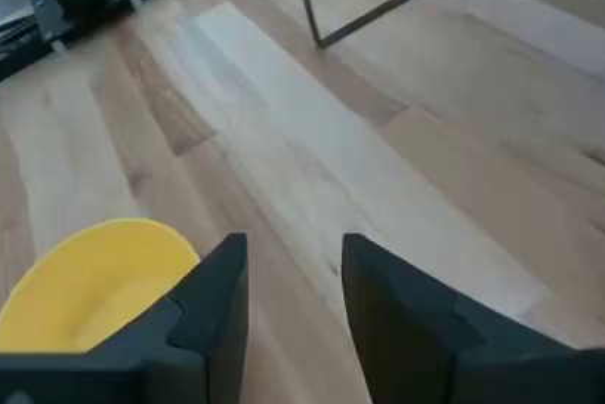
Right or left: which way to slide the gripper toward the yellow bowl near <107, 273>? left
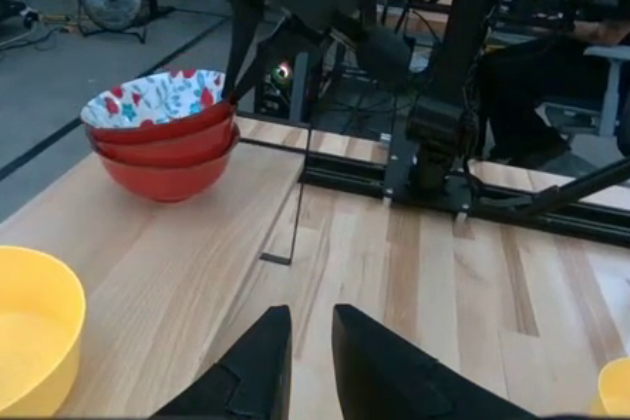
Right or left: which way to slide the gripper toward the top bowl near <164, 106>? left
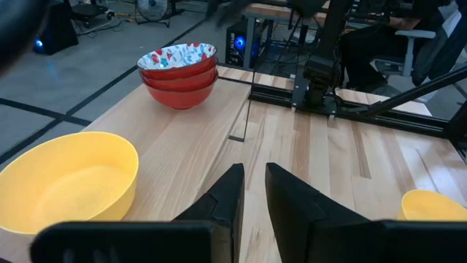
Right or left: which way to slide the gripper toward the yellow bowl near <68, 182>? left
